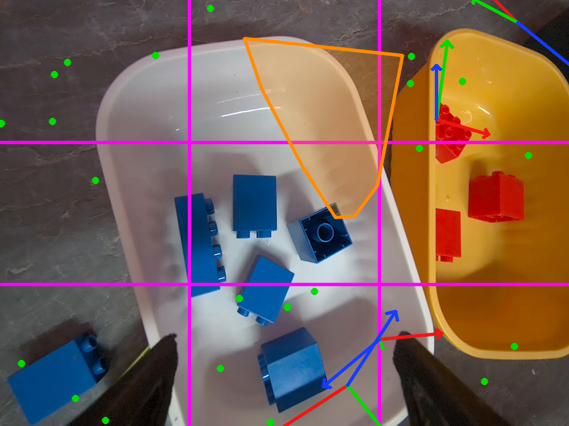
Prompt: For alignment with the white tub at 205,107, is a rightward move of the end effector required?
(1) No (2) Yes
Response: (1)

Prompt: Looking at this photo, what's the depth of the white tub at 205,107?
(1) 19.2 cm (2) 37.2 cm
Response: (1)

